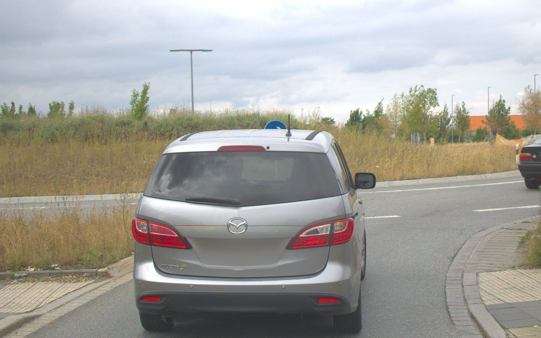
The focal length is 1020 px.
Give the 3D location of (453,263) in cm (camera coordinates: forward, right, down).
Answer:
(1217, 217, 111)

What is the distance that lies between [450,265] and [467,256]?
58 cm

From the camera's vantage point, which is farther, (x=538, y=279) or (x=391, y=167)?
(x=391, y=167)

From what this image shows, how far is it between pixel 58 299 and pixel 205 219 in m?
3.25

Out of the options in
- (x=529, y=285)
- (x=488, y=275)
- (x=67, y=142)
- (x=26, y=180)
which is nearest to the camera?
(x=529, y=285)

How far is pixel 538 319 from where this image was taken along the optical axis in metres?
8.36

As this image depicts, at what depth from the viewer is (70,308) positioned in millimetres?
9421

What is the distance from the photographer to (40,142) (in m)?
30.3

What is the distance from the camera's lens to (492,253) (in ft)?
42.6

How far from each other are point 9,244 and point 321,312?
240 inches

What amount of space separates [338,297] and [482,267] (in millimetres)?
4916

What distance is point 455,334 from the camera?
8.19m

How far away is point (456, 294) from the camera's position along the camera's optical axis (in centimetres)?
1020

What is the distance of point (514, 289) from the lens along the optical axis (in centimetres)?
1019

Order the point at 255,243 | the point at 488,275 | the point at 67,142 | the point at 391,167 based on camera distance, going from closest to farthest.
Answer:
the point at 255,243
the point at 488,275
the point at 391,167
the point at 67,142

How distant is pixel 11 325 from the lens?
820 centimetres

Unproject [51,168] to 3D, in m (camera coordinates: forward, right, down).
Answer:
(27.15, -5.80, -0.02)

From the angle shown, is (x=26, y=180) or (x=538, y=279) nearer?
(x=538, y=279)

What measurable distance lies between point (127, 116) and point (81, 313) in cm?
2203

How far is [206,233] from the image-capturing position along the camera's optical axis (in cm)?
716

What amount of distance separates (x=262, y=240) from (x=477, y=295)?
3.35 meters

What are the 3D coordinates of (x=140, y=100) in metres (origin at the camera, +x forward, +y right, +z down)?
(33.65, -4.28, -2.23)

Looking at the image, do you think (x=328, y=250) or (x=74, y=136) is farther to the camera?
(x=74, y=136)
